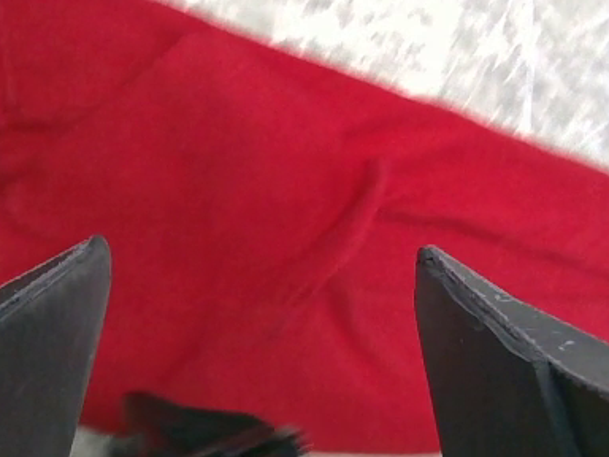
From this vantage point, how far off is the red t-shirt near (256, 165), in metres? Maybe 0.385 m.
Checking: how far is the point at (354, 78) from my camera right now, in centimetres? Depth: 43.7 cm.
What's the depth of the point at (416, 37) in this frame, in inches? The depth is 19.0 in.
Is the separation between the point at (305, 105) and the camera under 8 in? nope
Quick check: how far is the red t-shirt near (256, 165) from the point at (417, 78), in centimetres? Somewhere around 17.1 cm.
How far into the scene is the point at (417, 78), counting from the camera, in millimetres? Somewhere near 481 mm.
